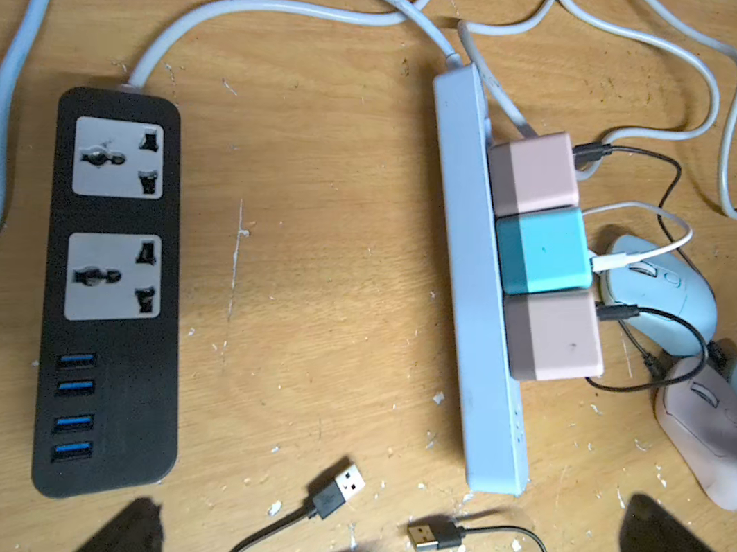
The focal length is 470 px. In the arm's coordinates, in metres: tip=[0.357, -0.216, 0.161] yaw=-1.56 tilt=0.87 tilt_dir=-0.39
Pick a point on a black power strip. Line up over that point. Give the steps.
Black power strip: pixel (109, 294)
Going straight down, the gripper lands at: (251, 457)
Error right in the picture ≈ -0.066 m
Error up in the picture ≈ 0.061 m
Picture right, in the arm's axes = (cos(yaw), sin(yaw)) = (cos(-1.56), sin(-1.56)) = (0.011, -1.000)
Picture up, in the arm's axes = (-sin(yaw), cos(yaw)) = (1.000, 0.011)
Move = error right × picture right + error up × picture up = -0.066 × (0.011, -1.000) + 0.061 × (1.000, 0.011) = (0.060, 0.067) m
New position = tip + move = (0.357, -0.216) + (0.060, 0.067) = (0.417, -0.149) m
Distance to move = √(0.060² + 0.067²) = 0.090 m
Lined up before moving (within 0.02 m)? 0.090 ≥ 0.02, so no
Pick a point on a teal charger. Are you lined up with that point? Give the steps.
Teal charger: pixel (541, 250)
Going straight down, the gripper lands at: (251, 457)
Error right in the picture ≈ 0.129 m
Error up in the picture ≈ 0.095 m
Picture right, in the arm's axes = (cos(yaw), sin(yaw)) = (cos(-1.56), sin(-1.56)) = (0.011, -1.000)
Picture up, in the arm's axes = (-sin(yaw), cos(yaw)) = (1.000, 0.011)
Move = error right × picture right + error up × picture up = 0.129 × (0.011, -1.000) + 0.095 × (1.000, 0.011) = (0.096, -0.128) m
New position = tip + move = (0.357, -0.216) + (0.096, -0.128) = (0.453, -0.344) m
Distance to move = √(0.096² + (-0.128)²) = 0.160 m
Lined up (within 0.02 m)? 0.160 ≥ 0.02, so no
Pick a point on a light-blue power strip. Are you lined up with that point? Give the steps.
Light-blue power strip: pixel (480, 294)
Going straight down, the gripper lands at: (251, 457)
Error right in the picture ≈ 0.104 m
Error up in the picture ≈ 0.075 m
Picture right, in the arm's axes = (cos(yaw), sin(yaw)) = (cos(-1.56), sin(-1.56)) = (0.011, -1.000)
Picture up, in the arm's axes = (-sin(yaw), cos(yaw)) = (1.000, 0.011)
Move = error right × picture right + error up × picture up = 0.104 × (0.011, -1.000) + 0.075 × (1.000, 0.011) = (0.076, -0.103) m
New position = tip + move = (0.357, -0.216) + (0.076, -0.103) = (0.433, -0.319) m
Distance to move = √(0.076² + (-0.103)²) = 0.128 m
Lined up (within 0.02 m)? 0.128 ≥ 0.02, so no
